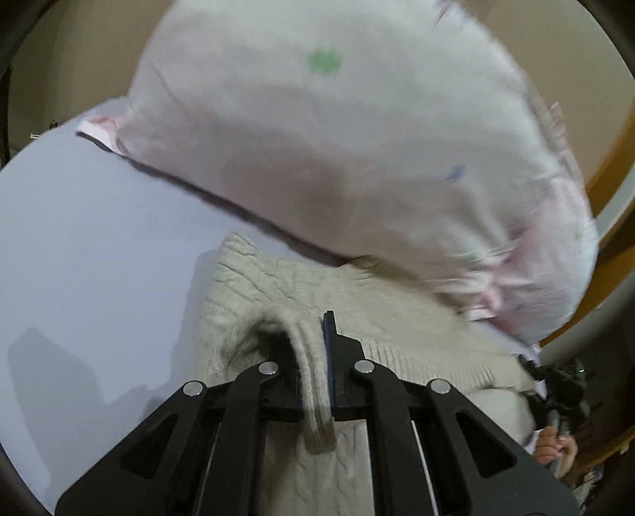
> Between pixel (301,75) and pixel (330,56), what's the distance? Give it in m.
roughly 0.024 meters
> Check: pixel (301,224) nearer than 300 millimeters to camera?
yep
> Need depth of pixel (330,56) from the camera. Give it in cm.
roughly 12.0 centimeters
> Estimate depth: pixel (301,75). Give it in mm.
roughly 125 millimeters
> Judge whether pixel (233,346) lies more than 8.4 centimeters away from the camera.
yep
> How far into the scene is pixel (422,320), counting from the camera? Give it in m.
roughly 0.247 meters
